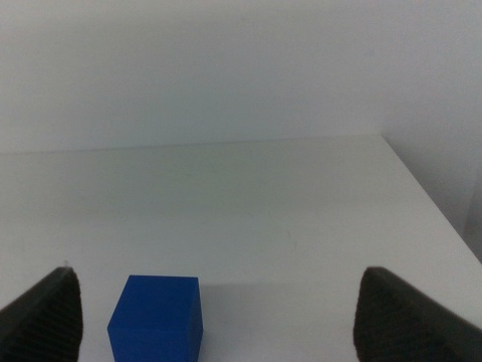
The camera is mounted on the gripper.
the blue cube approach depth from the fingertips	12.9 centimeters
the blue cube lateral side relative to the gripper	left
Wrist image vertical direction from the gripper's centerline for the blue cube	down
